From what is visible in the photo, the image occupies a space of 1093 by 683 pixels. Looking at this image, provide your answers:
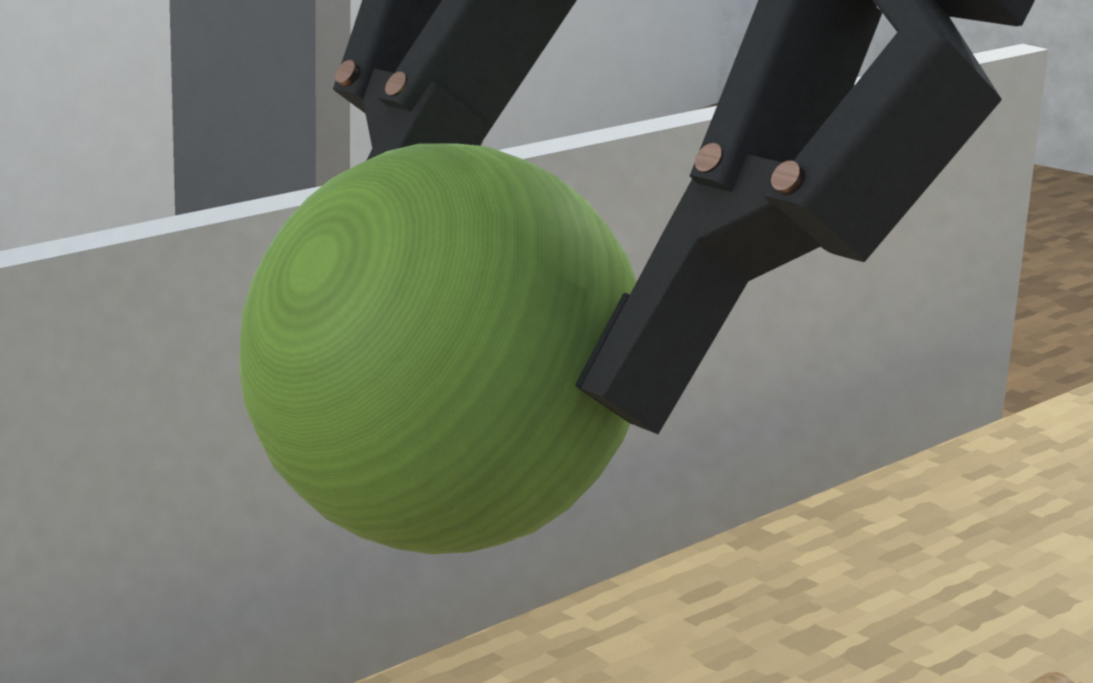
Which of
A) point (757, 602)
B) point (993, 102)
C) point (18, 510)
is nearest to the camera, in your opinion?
point (993, 102)

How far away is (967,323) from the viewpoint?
4.501 ft

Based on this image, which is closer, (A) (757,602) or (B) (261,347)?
(B) (261,347)

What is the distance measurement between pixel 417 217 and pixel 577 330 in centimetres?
2.8

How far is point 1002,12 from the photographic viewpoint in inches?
11.14

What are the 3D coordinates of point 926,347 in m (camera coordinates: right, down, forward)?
(0.250, 0.004, 1.344)

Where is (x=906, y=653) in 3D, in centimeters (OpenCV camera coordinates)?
(17.3, 15.0, 97.7)

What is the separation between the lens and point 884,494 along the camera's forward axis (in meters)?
1.150

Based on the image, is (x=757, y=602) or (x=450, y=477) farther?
(x=757, y=602)

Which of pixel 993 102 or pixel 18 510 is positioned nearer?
pixel 993 102

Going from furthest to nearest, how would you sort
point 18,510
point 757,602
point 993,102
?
point 757,602, point 18,510, point 993,102

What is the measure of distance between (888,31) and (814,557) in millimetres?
3573

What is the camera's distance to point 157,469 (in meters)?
0.931

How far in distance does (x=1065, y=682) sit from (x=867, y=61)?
3.756m

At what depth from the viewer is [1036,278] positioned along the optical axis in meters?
3.635

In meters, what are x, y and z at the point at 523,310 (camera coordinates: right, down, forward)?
(-0.003, -0.004, 0.285)

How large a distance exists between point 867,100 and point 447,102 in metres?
0.092

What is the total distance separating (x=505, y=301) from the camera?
0.285m

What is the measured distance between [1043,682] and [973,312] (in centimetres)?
50.3

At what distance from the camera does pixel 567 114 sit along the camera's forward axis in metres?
4.291

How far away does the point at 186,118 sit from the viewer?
2.676 m

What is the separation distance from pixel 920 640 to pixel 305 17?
5.303 ft

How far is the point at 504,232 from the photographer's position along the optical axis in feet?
0.948
